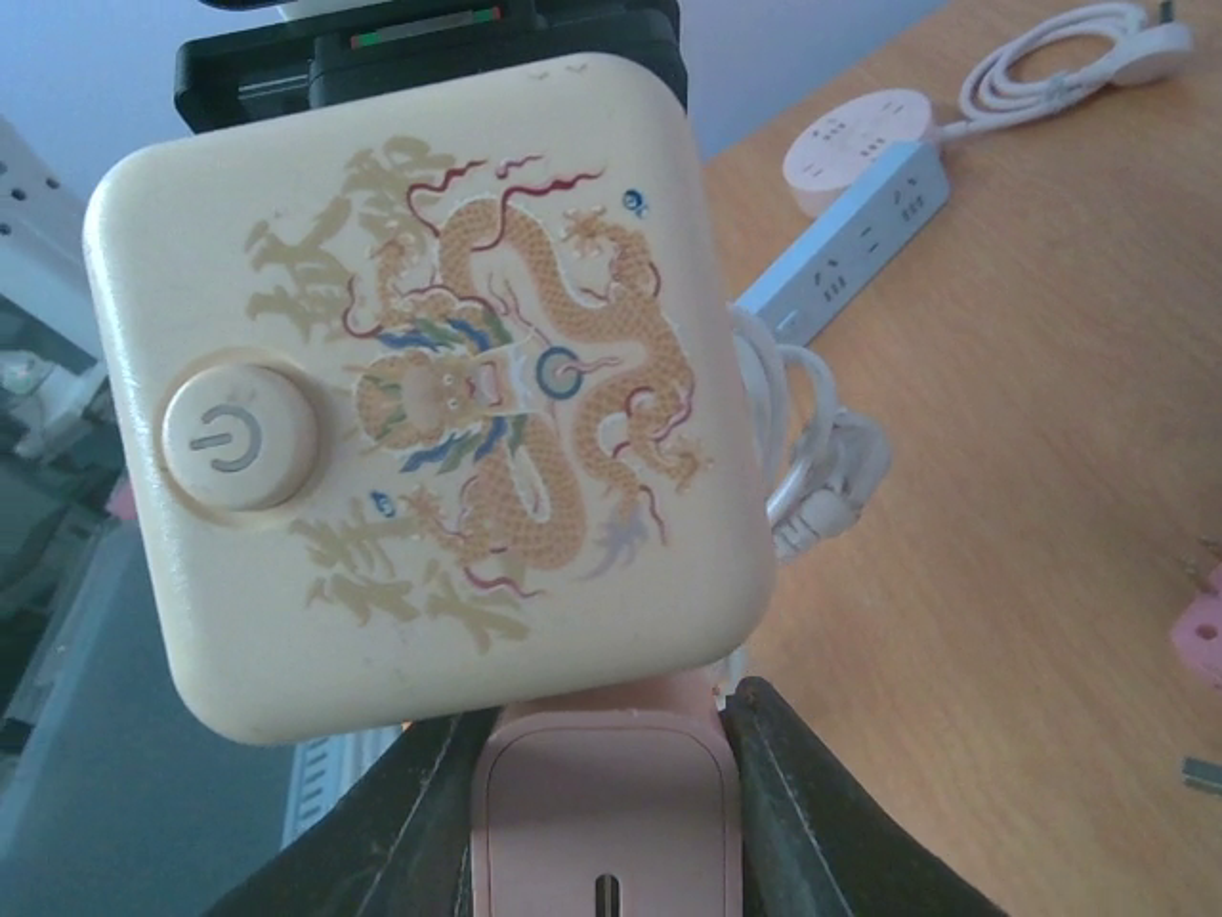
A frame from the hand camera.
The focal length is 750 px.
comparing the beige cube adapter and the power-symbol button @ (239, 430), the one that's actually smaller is the power-symbol button.
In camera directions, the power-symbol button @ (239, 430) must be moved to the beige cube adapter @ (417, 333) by 14 mm right, 8 mm up and 2 mm forward.
